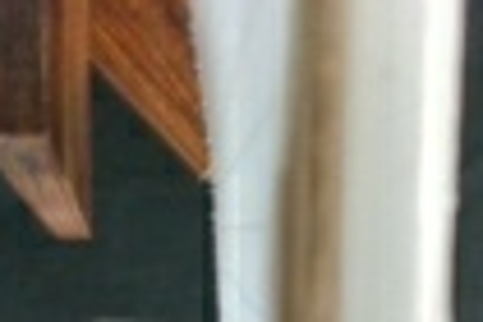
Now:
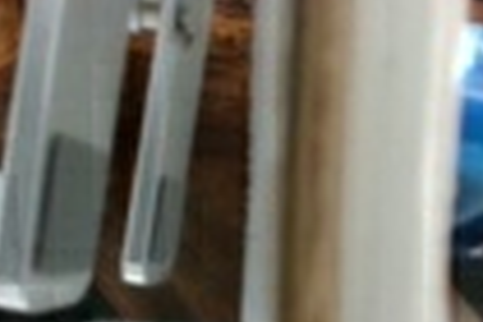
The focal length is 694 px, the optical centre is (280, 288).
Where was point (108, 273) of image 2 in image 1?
out of view
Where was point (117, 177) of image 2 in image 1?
out of view
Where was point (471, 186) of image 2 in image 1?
out of view
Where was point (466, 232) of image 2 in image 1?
out of view
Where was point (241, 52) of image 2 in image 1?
out of view
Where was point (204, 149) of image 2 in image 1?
out of view
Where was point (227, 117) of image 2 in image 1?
out of view
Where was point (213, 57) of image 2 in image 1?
out of view
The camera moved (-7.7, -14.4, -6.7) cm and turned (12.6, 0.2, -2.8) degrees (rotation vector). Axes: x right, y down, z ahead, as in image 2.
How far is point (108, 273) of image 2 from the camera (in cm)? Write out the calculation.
Match in image 1: out of view, so can't triangulate
Estimated depth ≈ 36.2 cm
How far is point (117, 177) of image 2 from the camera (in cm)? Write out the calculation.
Match in image 1: out of view, so can't triangulate
Estimated depth ≈ 37.2 cm
